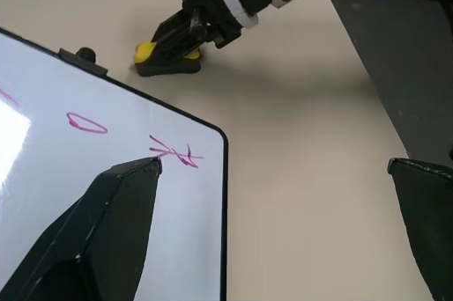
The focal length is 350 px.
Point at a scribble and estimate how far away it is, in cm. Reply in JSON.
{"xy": [70, 115], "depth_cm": 19.0}
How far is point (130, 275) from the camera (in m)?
0.076
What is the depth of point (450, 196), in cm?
7.5
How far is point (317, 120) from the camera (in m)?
0.312
